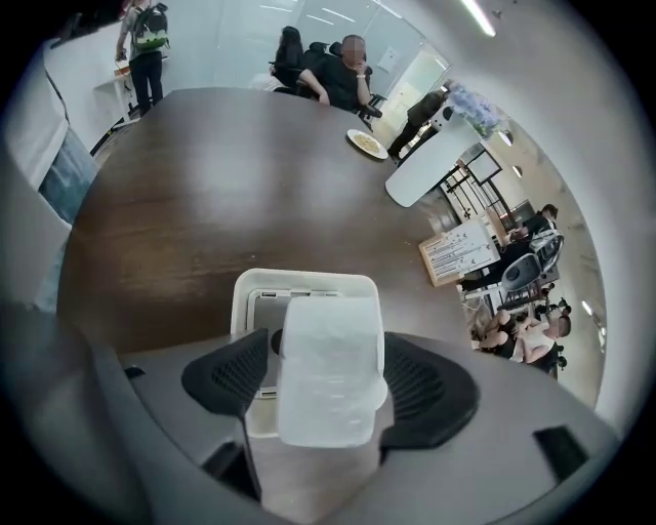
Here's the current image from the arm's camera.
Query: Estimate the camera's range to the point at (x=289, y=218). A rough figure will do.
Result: 22 centimeters.
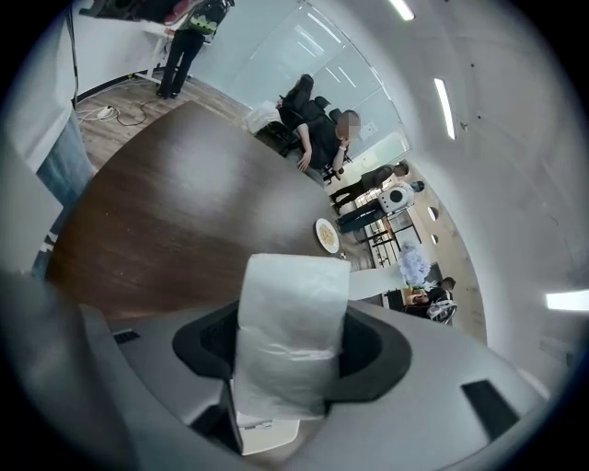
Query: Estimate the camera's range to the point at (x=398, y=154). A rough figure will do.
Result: 311 centimeters.
